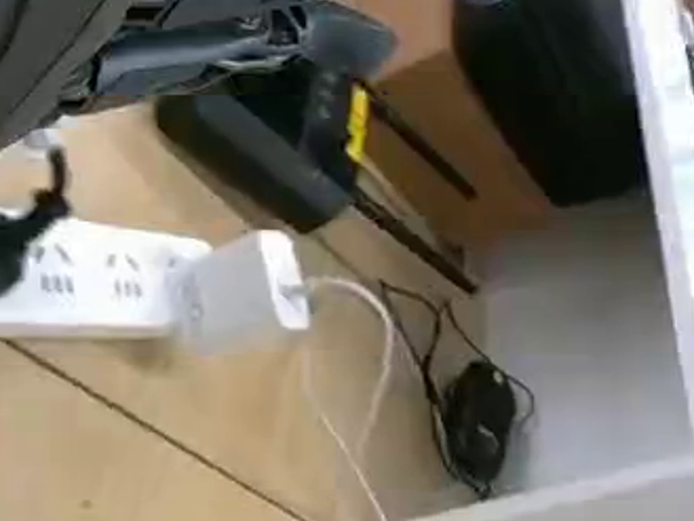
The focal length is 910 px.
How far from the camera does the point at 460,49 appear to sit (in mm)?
713

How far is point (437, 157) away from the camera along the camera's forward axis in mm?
748

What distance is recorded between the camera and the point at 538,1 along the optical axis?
2.289 ft

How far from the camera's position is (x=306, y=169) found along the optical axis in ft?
1.871
